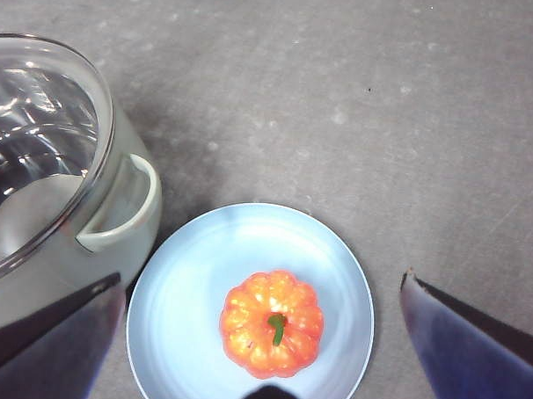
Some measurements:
Were the lid exchanged with an item placed at the very middle of the picture, in which direction, left or right, would the lid be carried?
Answer:
right
Scanning sideways across the image, starting from which edge, left or right, would the lid turn up sooner?
Answer:
left
